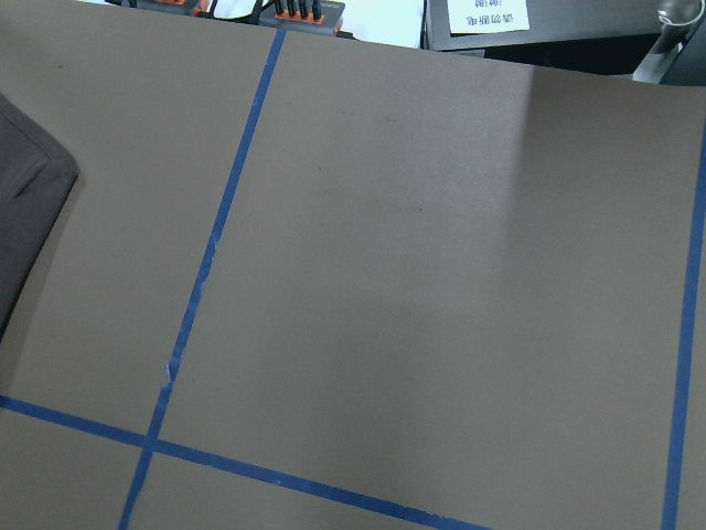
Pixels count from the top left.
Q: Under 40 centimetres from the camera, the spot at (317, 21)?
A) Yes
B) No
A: B
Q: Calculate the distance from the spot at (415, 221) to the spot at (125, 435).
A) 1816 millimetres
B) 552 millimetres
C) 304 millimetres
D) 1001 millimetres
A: C
